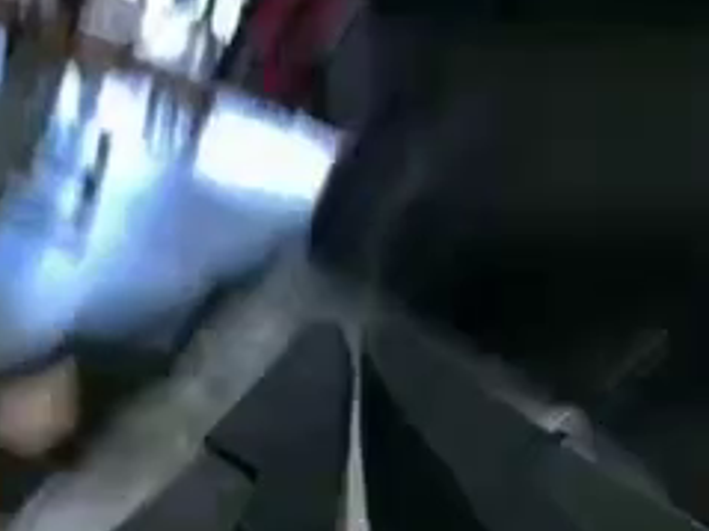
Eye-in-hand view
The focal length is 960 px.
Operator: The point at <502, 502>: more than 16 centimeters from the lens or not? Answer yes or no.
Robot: No
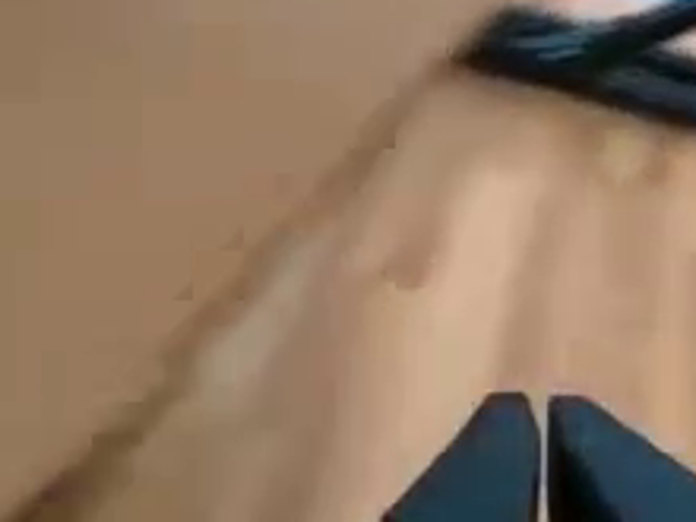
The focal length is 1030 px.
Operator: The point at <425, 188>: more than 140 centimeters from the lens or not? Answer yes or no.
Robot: No
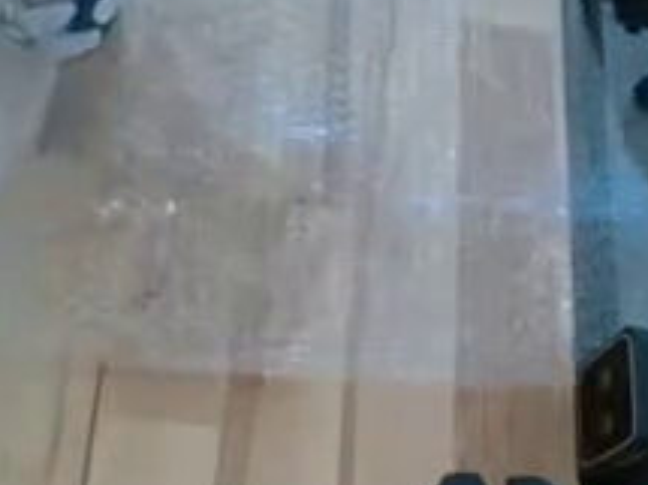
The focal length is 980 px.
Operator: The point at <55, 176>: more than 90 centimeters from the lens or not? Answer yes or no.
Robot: No
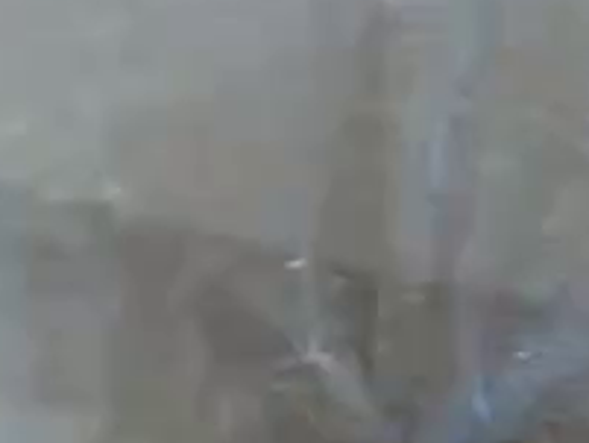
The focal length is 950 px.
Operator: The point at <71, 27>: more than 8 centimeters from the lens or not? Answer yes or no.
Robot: Yes
